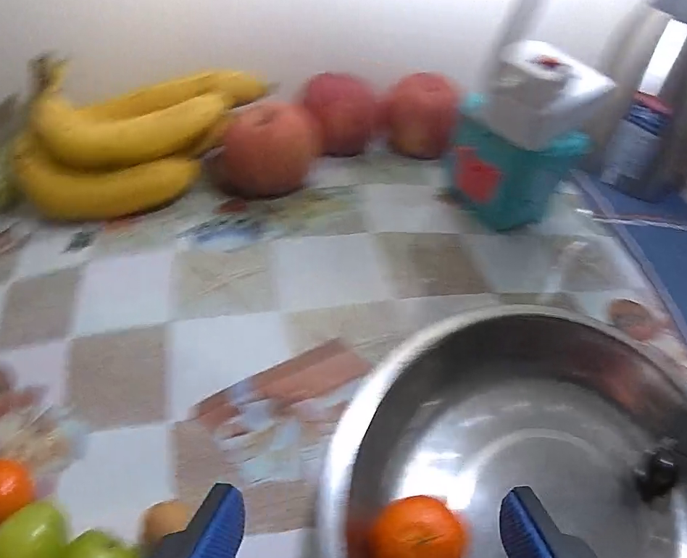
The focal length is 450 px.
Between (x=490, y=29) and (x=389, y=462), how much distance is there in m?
0.420

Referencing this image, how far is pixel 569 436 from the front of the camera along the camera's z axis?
0.698 ft

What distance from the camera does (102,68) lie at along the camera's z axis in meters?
0.344

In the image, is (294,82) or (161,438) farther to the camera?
(294,82)

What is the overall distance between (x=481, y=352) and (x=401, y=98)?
0.240m

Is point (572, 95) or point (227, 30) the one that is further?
point (227, 30)

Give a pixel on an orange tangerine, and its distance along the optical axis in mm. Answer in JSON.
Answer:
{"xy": [417, 540], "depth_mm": 146}

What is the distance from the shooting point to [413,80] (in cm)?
36.3

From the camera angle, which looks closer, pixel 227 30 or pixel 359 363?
pixel 359 363

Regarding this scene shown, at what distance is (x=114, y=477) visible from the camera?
0.593 feet

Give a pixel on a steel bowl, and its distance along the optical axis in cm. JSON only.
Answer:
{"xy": [506, 332], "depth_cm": 22.7}

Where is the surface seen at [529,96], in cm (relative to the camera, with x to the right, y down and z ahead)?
(10.6, -11.3, 23.3)

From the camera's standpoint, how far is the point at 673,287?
315 millimetres

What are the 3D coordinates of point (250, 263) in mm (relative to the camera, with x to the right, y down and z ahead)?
(-59, -11, 279)

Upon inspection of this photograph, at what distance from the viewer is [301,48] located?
379 mm

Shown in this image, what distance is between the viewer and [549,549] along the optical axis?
7.1 cm

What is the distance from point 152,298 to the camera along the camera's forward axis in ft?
0.833

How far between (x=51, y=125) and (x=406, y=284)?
0.963 ft

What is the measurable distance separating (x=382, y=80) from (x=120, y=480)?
1.311 ft
